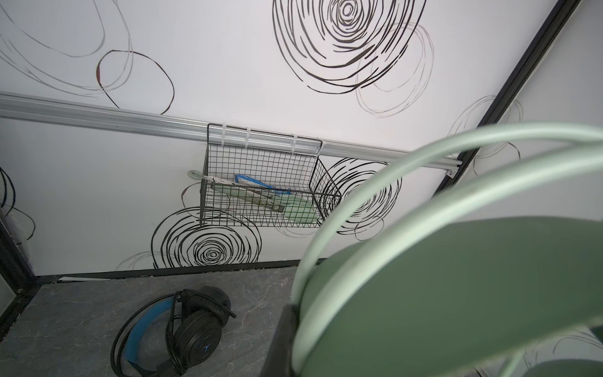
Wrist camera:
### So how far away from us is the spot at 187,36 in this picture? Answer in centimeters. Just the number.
38.6

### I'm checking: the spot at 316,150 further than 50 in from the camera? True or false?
False

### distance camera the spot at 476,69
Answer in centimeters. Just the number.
56.9

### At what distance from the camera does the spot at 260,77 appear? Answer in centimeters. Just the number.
44.9

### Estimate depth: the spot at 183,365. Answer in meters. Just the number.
0.418

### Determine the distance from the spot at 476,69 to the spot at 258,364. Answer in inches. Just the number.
34.7

